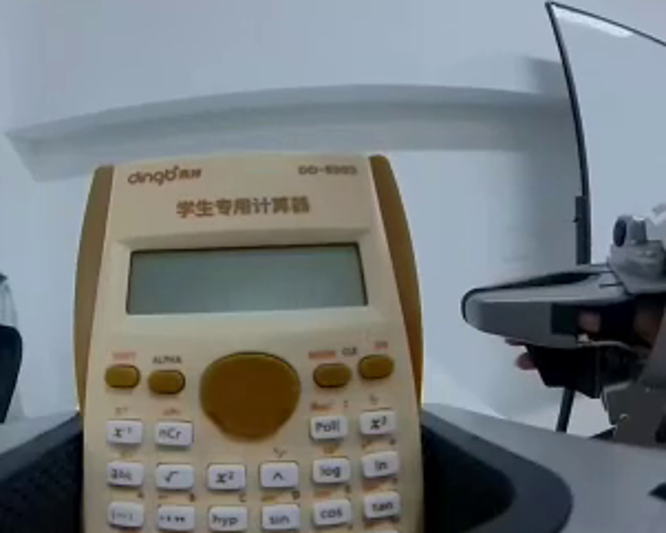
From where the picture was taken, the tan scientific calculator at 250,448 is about 0.086 meters away.
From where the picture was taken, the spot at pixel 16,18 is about 0.610 meters away.
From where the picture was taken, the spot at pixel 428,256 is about 1.107 meters away.
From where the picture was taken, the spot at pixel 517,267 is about 1.172 meters away.
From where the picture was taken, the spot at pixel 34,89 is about 0.664 meters away.
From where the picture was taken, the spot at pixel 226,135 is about 0.953 meters away.
